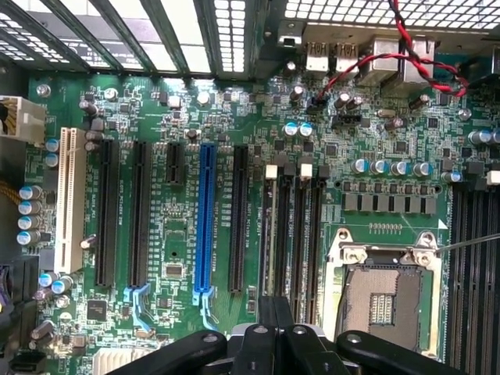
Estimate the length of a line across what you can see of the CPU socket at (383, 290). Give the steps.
Physical span: about 7.7 cm
Endpoints: (324, 287), (440, 294)
Apparent span = sqrt((440 - 324)^2 + (294 - 287)^2) = 116 px
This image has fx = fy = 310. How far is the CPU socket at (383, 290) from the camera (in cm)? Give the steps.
Distance from the camera = focal length * physical span / apparent span = 310 * 7.7 / 116 = 20.6 cm
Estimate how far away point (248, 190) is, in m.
0.197
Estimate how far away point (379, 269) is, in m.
0.198
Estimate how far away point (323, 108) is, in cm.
18.9
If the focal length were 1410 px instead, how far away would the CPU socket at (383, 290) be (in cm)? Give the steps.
Distance from the camera = focal length * physical span / apparent span = 1410 * 7.7 / 116 = 93.6 cm
